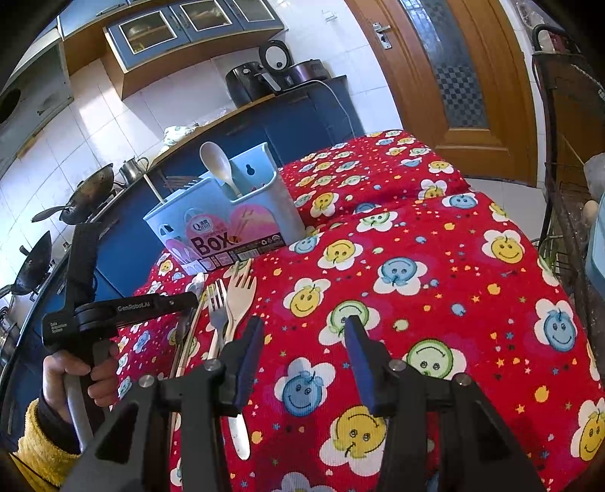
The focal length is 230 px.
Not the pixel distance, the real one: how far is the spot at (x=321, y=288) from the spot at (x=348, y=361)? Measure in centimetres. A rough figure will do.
Approx. 7 centimetres.

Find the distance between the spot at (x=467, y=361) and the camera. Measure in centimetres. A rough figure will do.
Approx. 9 centimetres.

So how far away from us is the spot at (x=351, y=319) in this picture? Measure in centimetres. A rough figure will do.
Approx. 11 centimetres.

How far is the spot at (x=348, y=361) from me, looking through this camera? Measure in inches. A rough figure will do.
Approx. 5 inches.

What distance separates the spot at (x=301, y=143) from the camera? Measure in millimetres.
Approx. 1037 millimetres.

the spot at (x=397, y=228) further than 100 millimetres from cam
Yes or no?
Yes.

